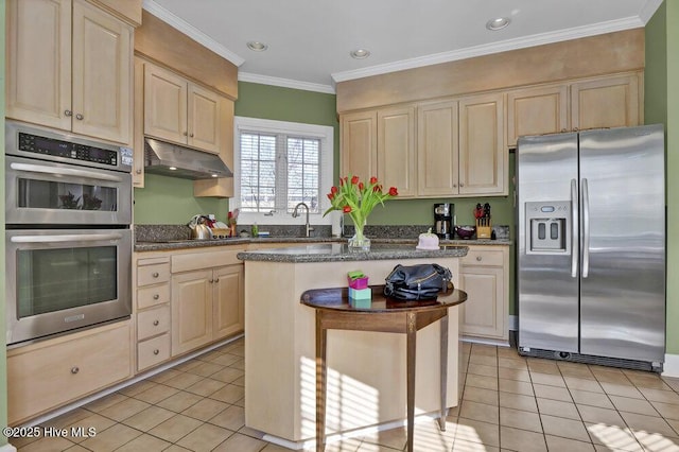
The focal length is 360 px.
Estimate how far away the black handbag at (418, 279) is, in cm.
173.7
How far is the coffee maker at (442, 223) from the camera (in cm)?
389.1
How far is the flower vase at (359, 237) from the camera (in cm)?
216.0
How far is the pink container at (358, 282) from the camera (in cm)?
170.8
